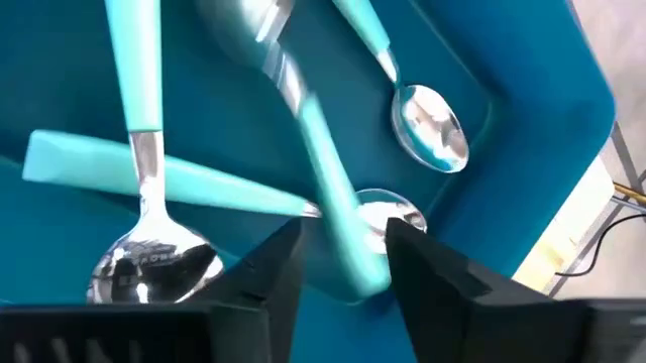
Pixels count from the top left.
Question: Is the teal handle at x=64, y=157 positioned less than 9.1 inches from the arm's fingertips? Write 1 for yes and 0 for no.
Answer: 1

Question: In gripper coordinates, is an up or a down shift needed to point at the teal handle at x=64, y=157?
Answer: up

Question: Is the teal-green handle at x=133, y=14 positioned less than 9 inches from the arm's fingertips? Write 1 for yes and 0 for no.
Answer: 1

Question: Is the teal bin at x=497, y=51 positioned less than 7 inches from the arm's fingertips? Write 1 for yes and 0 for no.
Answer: 1

